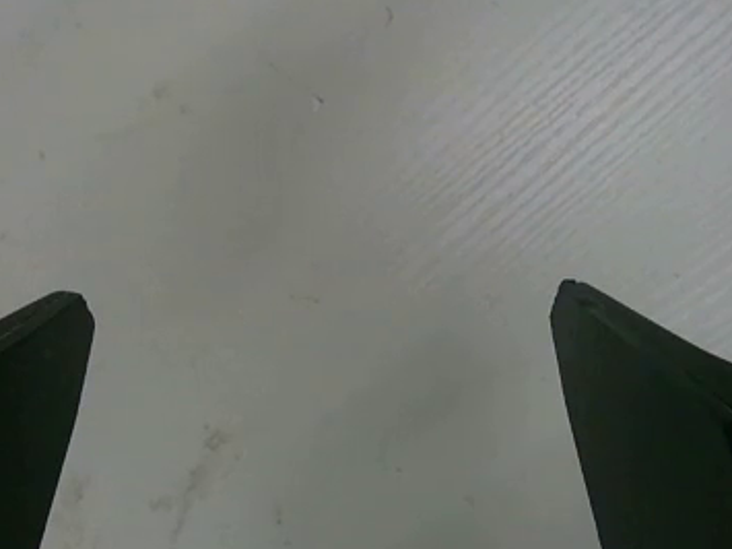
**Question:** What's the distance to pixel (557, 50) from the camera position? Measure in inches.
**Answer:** 9.9

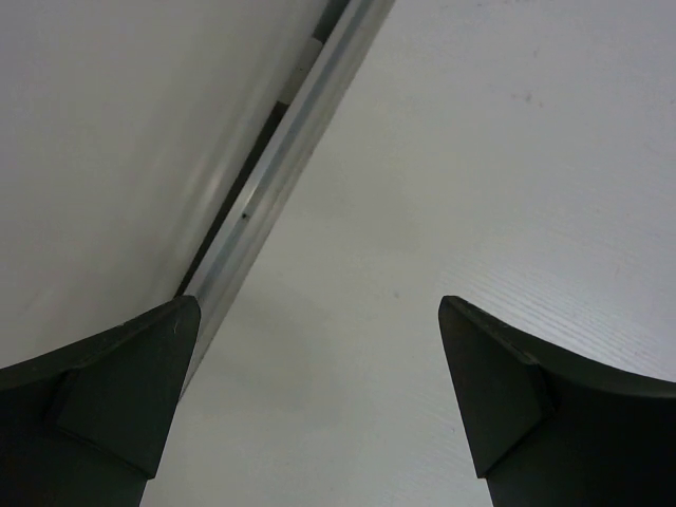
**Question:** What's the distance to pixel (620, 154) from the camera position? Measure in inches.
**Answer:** 11.5

